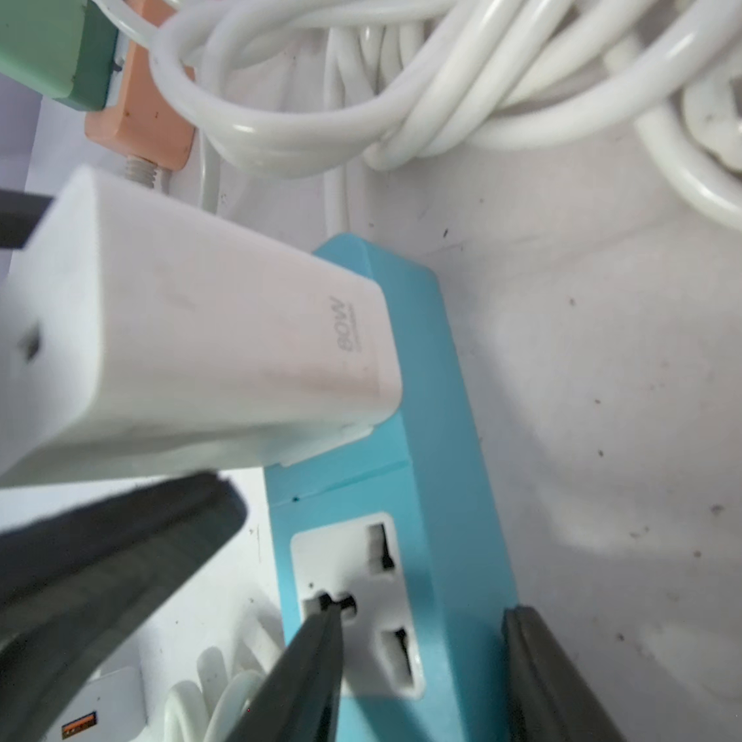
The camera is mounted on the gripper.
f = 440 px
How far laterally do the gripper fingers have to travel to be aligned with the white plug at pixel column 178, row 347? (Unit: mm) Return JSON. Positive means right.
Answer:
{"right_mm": -31}
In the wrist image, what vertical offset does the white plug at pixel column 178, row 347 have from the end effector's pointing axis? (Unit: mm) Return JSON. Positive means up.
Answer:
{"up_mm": 67}
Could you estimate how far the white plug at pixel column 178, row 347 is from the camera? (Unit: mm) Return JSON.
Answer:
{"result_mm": 56}
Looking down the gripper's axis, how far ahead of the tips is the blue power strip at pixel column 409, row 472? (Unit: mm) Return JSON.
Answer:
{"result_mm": 11}
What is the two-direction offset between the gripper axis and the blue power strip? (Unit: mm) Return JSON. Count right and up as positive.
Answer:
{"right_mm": -2, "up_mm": 32}
